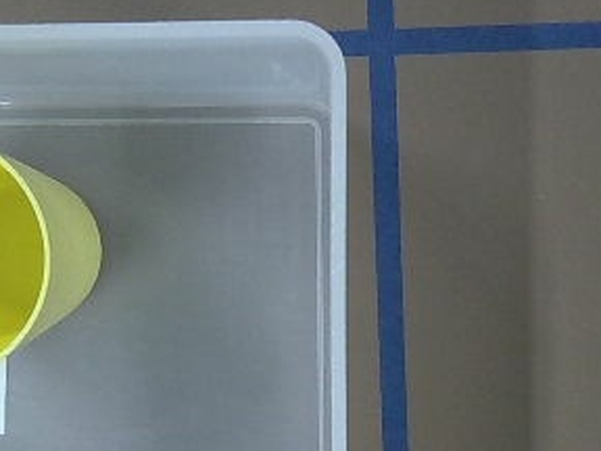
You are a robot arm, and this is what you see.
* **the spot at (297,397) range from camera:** 0.373 meters.
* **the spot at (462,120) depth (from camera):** 0.368 meters.
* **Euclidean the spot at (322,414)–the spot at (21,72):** 0.162 meters.
